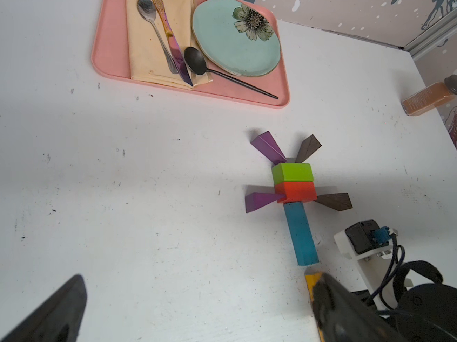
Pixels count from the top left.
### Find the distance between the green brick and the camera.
0.396 m

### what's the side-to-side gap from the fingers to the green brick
Right by 0.150 m

